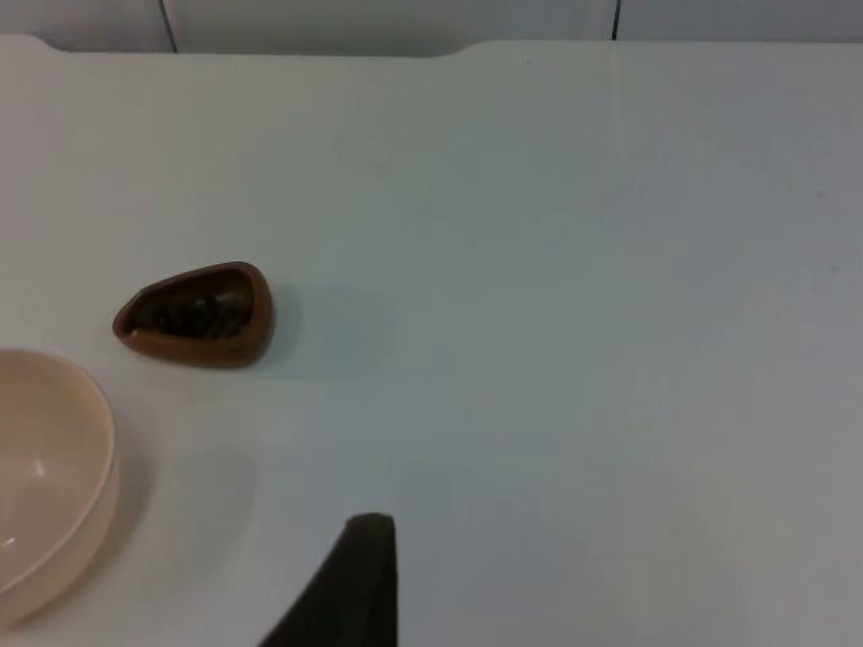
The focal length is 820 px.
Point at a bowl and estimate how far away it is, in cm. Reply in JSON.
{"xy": [58, 461], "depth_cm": 45.9}
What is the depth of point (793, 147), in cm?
61.4
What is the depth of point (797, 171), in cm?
59.5
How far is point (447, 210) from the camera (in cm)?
58.5
